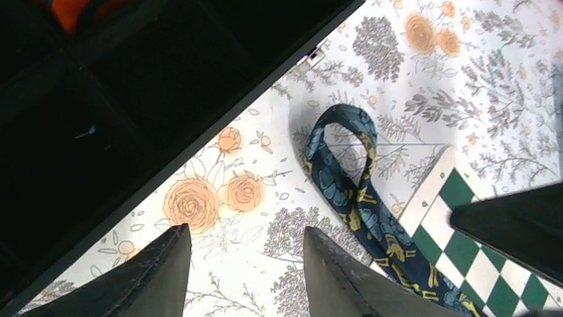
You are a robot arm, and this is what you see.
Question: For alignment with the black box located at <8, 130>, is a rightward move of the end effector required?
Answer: No.

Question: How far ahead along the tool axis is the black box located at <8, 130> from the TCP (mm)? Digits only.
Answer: 81

